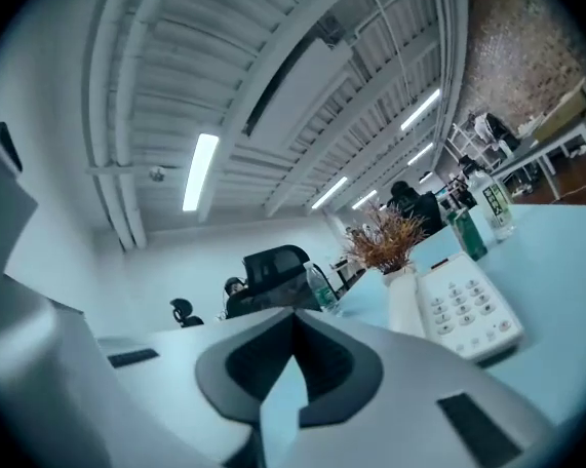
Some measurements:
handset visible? yes
